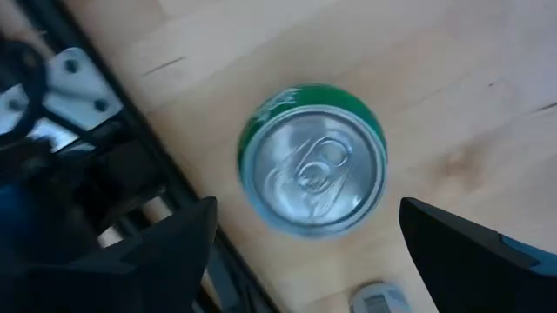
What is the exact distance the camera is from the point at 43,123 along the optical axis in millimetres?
203

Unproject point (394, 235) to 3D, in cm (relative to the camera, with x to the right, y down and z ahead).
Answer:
(10.7, 7.2, 26.5)

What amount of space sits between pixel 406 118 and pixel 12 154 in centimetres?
24.1

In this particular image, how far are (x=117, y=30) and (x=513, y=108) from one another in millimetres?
310

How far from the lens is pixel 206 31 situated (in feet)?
0.68

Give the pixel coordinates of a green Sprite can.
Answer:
(314, 169)

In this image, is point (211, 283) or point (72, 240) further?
point (211, 283)

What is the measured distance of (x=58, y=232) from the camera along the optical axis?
11.2 centimetres

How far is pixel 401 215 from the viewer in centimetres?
10.6

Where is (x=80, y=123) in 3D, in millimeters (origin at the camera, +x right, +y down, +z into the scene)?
(-148, -27, 206)

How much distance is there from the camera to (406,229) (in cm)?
10.1

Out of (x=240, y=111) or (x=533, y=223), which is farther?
(x=533, y=223)

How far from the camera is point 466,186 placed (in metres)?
0.24

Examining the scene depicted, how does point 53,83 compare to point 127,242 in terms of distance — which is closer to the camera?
point 127,242

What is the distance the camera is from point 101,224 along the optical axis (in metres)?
0.17

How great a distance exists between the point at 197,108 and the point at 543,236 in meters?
0.34

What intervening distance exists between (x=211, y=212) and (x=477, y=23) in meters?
0.23

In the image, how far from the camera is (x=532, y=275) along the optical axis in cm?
5.5
